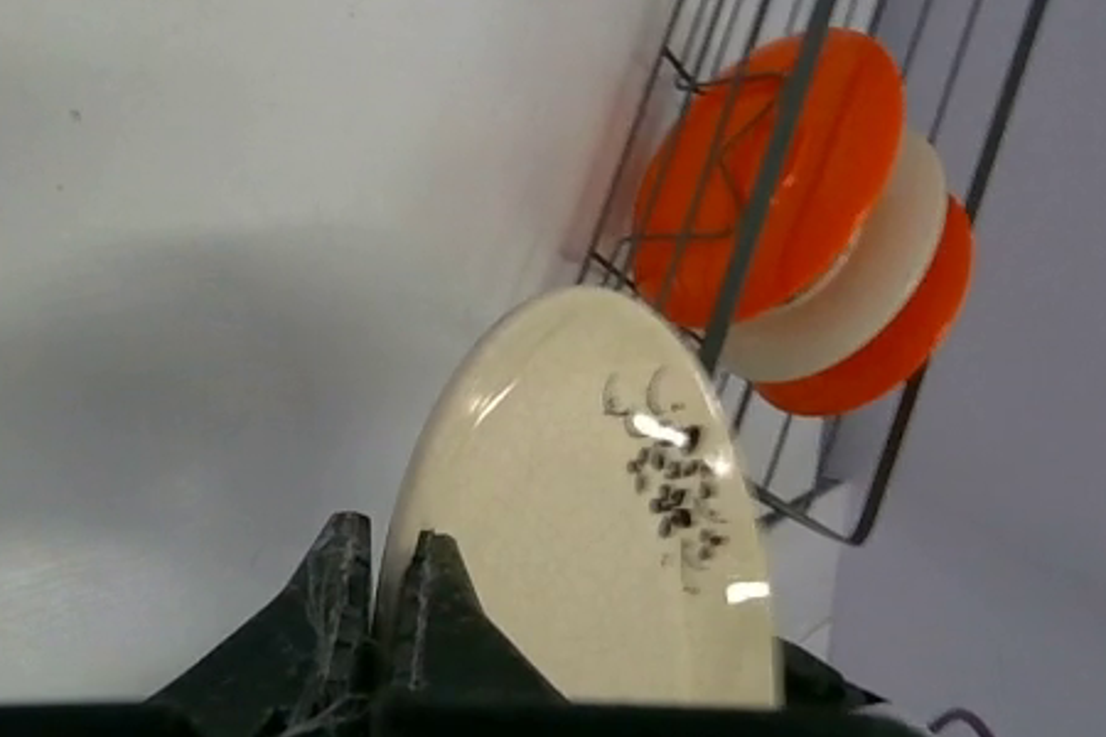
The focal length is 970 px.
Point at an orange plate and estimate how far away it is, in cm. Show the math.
Location: (922, 320)
Opposite edges: (800, 413), (972, 245)
Size in the image = √((972 - 800)² + (413 - 245)²) = 240 px
Physical size ≈ 12.1 cm
Distance = focal length · physical size / size in the image = 970 · 12.1 / 240 = 48.9 cm
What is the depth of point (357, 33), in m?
0.362
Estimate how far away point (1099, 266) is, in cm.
65.4
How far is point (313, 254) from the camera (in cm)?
37.0
